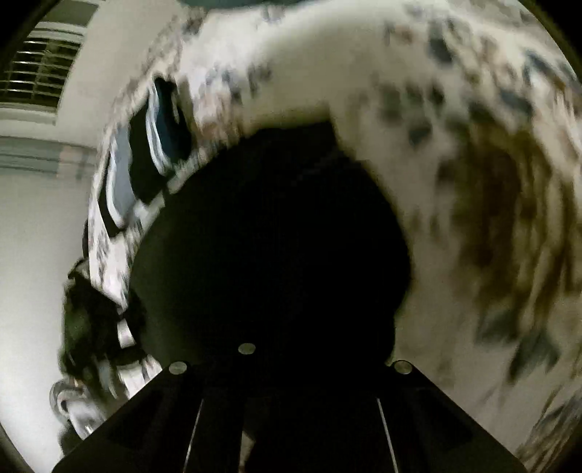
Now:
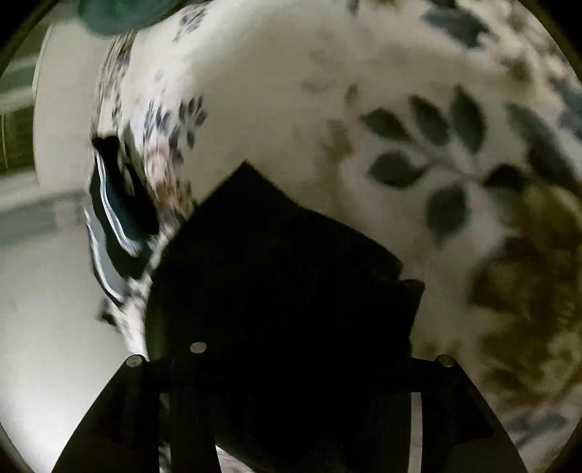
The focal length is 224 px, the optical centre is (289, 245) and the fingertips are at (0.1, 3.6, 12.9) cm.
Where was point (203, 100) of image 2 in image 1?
[272, 69]
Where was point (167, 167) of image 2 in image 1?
[221, 107]
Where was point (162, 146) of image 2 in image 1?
[221, 93]
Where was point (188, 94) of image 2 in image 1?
[260, 63]
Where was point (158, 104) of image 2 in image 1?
[226, 66]
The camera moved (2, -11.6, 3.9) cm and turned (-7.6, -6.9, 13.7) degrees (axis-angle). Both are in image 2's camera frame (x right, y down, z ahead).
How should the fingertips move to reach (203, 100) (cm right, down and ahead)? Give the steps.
Same point in image 1: (272, 69)
Lens distortion: too large to triangulate
Depth ≈ 14.7 cm
Right of the camera ≈ -7.2 cm
Down from the camera ≈ -12.0 cm
From the fingertips = (right, down, depth) - fingertips = (-7.2, -12.0, 14.7) - (0.1, 3.6, 12.9) = (-7.3, -15.6, 1.8) cm
If I closed now, would that point be between the fingertips? no
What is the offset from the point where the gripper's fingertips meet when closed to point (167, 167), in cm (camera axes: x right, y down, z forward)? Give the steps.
Same point in image 1: (221, 107)
Lens distortion: too large to triangulate
Depth ≈ 20.0 cm
Right of the camera ≈ -12.9 cm
Down from the camera ≈ -8.2 cm
From the fingertips = (right, down, depth) - fingertips = (-12.9, -8.2, 20.0) - (0.1, 3.6, 12.9) = (-13.0, -11.8, 7.1) cm
If I closed now, would that point be between the fingertips? no
